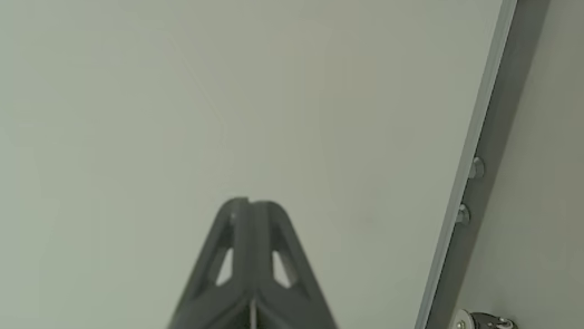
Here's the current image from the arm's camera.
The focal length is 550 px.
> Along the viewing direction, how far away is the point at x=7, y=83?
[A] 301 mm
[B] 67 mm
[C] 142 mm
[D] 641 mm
D
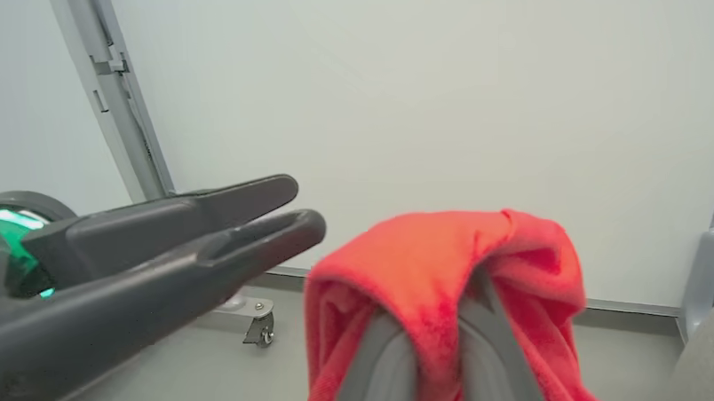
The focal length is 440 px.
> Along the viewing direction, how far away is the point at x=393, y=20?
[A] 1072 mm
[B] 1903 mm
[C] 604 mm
C
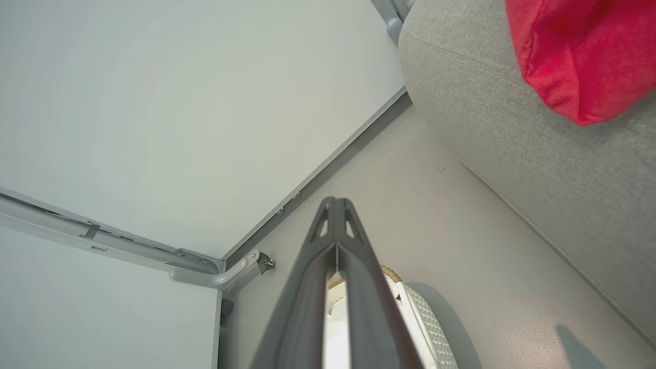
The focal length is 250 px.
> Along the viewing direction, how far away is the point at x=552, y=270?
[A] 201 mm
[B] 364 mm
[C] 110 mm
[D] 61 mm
B
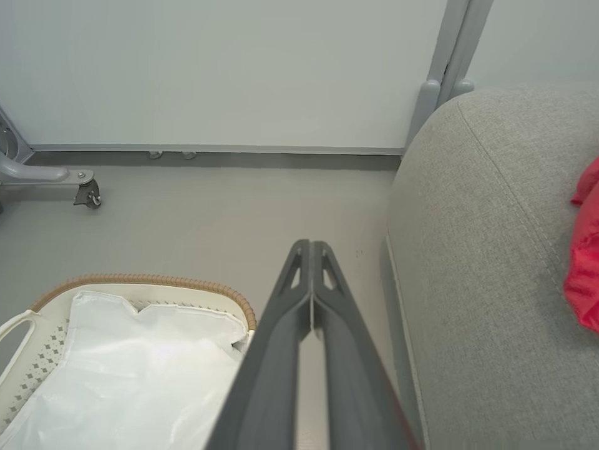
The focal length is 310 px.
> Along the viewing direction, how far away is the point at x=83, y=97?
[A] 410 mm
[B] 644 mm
B
